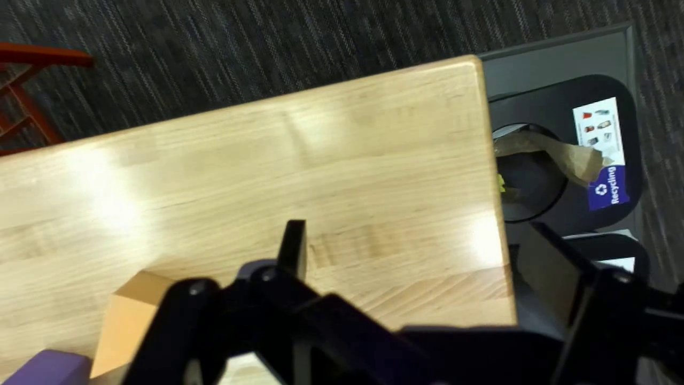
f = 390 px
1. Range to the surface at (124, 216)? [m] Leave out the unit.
0.299
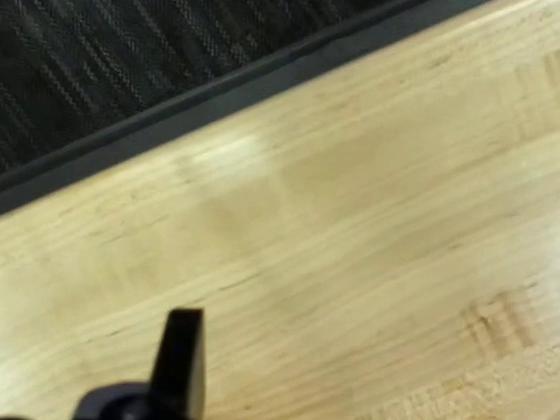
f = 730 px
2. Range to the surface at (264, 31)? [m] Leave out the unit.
1.234
